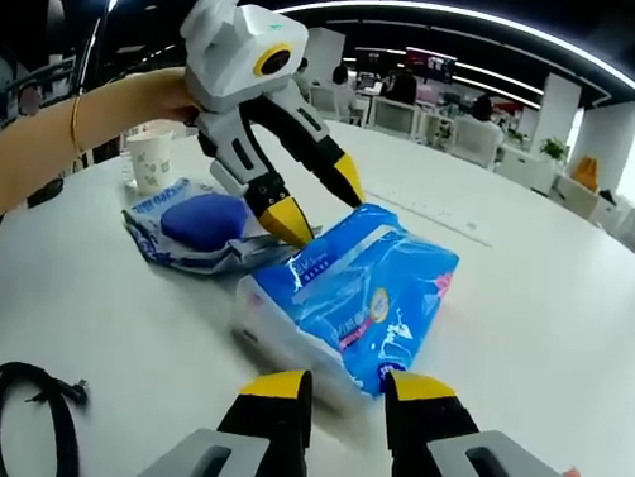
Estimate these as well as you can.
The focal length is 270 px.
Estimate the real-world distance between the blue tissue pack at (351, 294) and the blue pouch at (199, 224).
17.0 cm
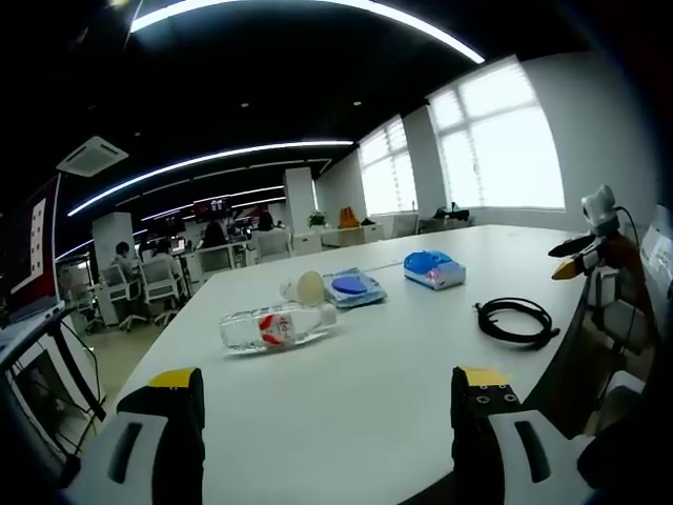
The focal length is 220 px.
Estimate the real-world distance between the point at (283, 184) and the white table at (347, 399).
590.1 cm
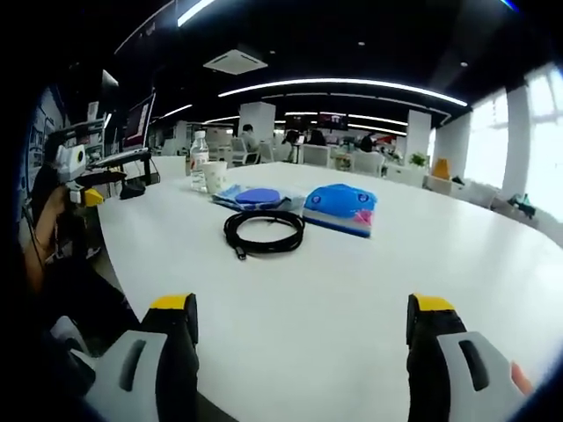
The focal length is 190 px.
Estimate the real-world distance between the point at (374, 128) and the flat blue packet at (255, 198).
572.7 cm
